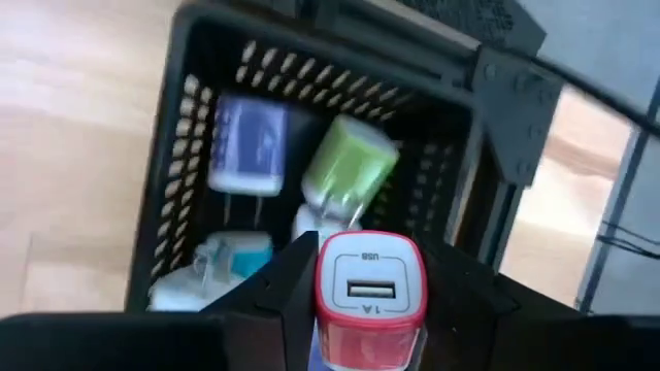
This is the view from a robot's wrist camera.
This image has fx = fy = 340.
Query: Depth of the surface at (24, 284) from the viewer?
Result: Roughly 13.7 cm.
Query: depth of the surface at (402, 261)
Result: Close to 8.6 cm.
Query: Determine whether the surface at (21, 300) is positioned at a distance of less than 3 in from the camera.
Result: No.
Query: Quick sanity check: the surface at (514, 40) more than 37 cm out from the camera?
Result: No.
